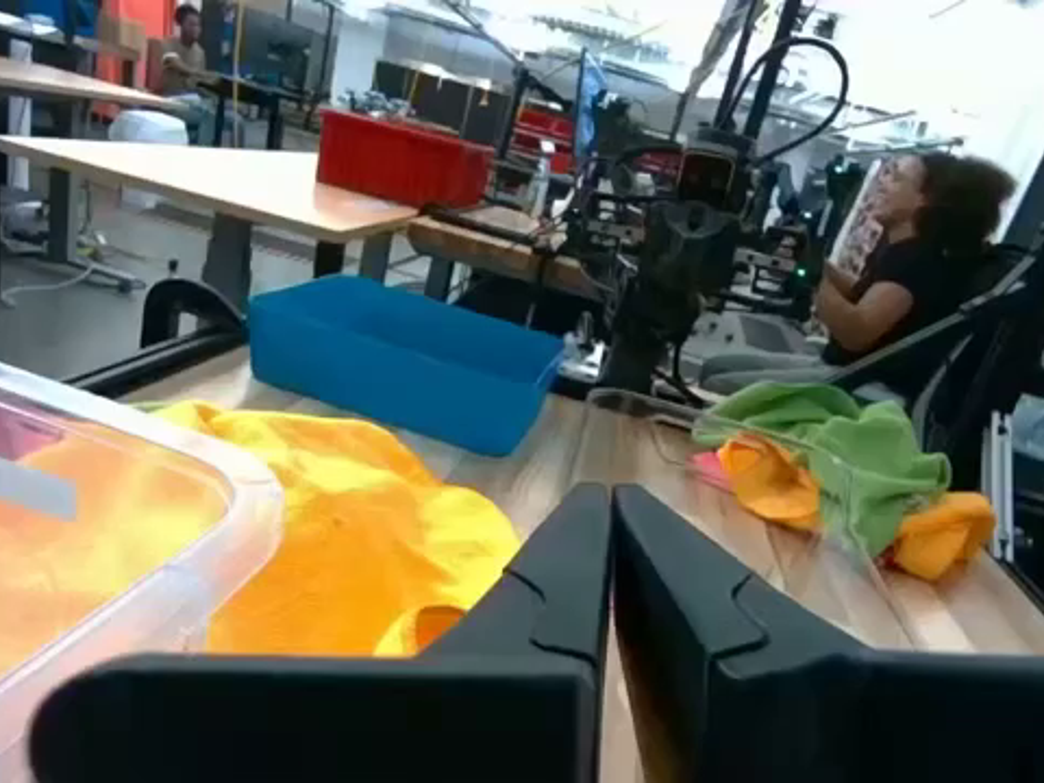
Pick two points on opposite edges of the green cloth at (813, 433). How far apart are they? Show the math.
Physical span ≈ 18.5 cm
Edge pixels: (747, 389), (921, 505)
Apparent span = √((921 - 747)² + (505 - 389)²) = 209 px
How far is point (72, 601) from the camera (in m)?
0.200
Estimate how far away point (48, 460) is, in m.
0.193
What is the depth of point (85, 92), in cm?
279.7
